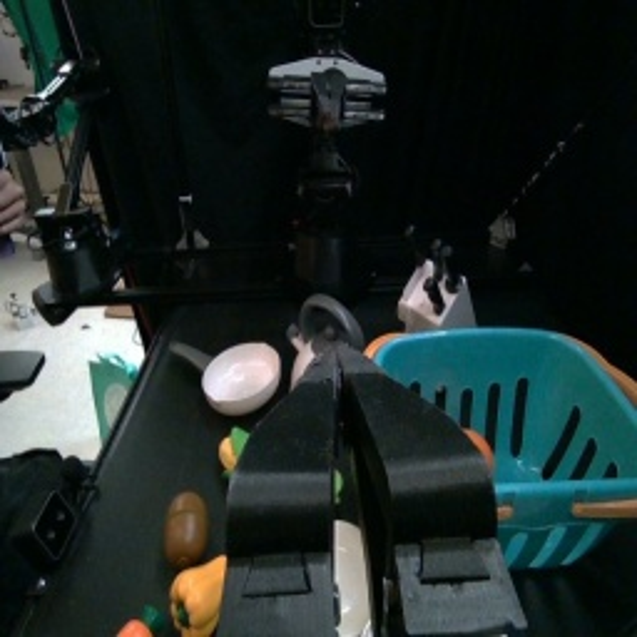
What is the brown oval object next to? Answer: It is next to a yellow-orange toy pepper on the black table.
How far is the point at (245, 379) from me, looking through this camera? I need it in metres. Roughly is fine. Answer: 0.61
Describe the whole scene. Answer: A black gripper reaches over a dark table holding toy vegetables, a small pale pan, a knife block and a teal basket. Another robot arm stands at the back in front of black curtains. On the left, past the table edge, a light floor and part of a person's hand can be seen.
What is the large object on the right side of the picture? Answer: It is a teal plastic basket with orange handles.
Say how far the point at (245, 379) is from point (282, 593). I need it in metres. Roughly is fine. Answer: 0.55
I'd like the distance from the camera to point (110, 120). I need it in metres. Roughly is fine. Answer: 0.84
